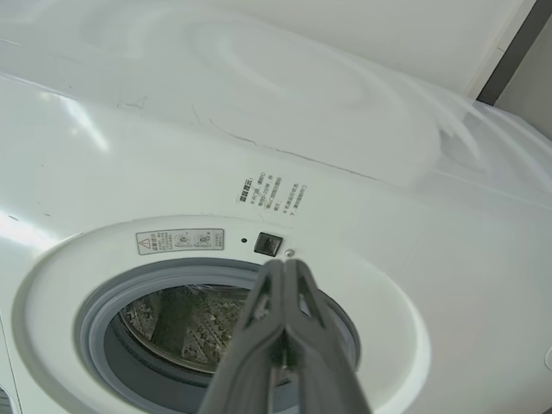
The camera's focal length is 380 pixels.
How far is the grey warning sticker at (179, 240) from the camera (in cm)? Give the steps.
Physical span: about 8.0 cm
Opposite edges: (137, 243), (223, 238)
Apparent span = sqrt((223 - 137)^2 + (243 - 238)^2) = 86 px
Depth = focal length * physical span / apparent span = 380 * 8.0 / 86 = 35.3 cm
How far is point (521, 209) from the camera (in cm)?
34.4
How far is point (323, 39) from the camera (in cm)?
77.9
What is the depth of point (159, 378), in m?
0.590
